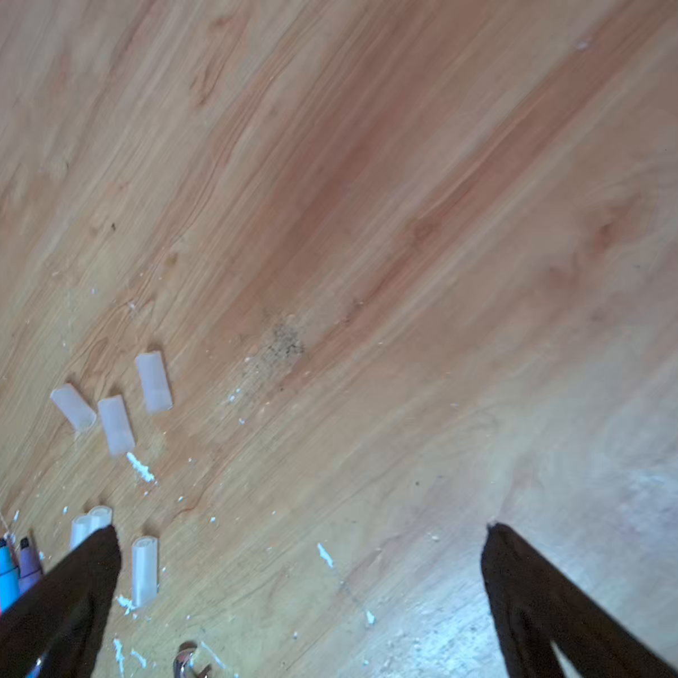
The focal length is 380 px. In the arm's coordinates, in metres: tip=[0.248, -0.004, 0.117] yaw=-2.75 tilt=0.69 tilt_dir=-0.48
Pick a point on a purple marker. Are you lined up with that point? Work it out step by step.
Purple marker: at (30, 559)
Going straight down, the gripper lands at: (397, 446)
Offset right in the image ≈ -0.301 m
Offset up in the image ≈ -0.118 m
Image right, in the arm's axes = (cos(yaw), sin(yaw)) = (cos(-2.75), sin(-2.75)) = (-0.924, -0.382)
Image up, in the arm's axes = (-sin(yaw), cos(yaw)) = (0.382, -0.924)
Move = offset right × image right + offset up × image up = -0.301 × (-0.924, -0.382) + (-0.118) × (0.382, -0.924) = (0.233, 0.224) m
Goal = tip + move = (0.248, -0.004) + (0.233, 0.224) = (0.481, 0.220) m
Length of the move = √(0.233² + 0.224²) = 0.323 m
Lined up (within 0.02 m)? 0.323 ≥ 0.02, so no
